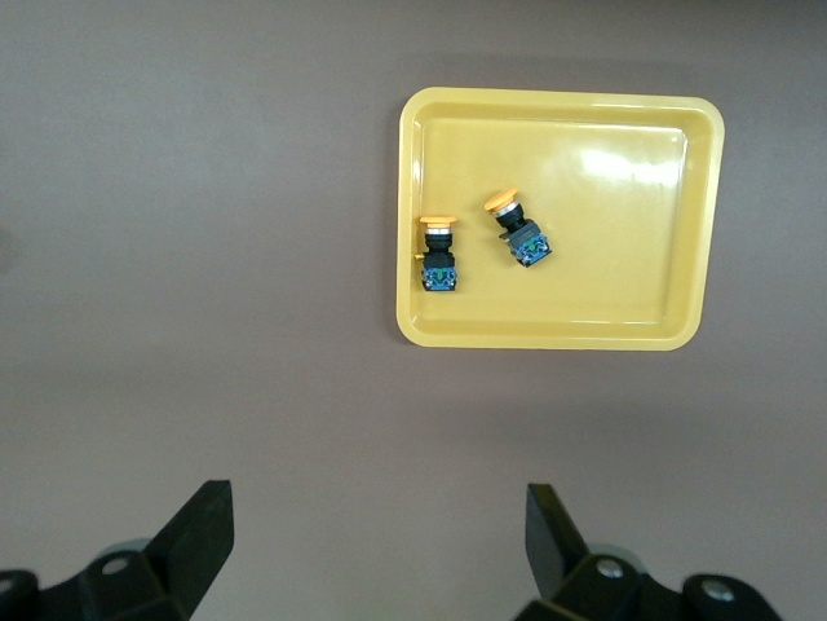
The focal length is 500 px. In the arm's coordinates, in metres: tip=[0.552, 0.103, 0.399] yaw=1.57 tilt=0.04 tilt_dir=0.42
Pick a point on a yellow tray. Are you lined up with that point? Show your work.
Yellow tray: at (557, 333)
Going straight down, the gripper lands at: (397, 314)
Error right in the picture ≈ 0.179 m
Error up in the picture ≈ -0.027 m
Picture right, in the arm's axes = (cos(yaw), sin(yaw)) = (cos(1.57), sin(1.57)) = (0.001, 1.000)
Picture up, in the arm's axes = (-sin(yaw), cos(yaw)) = (-1.000, 0.001)
Move = error right · picture right + error up · picture up = 0.179 · (0.001, 1.000) + (-0.027) · (-1.000, 0.001) = (0.027, 0.179) m
New position = tip + move = (0.552, 0.103) + (0.027, 0.179) = (0.579, 0.282) m
Distance to move = √(0.027² + 0.179²) = 0.181 m
Lined up (within 0.02 m)? 0.181 ≥ 0.02, so no
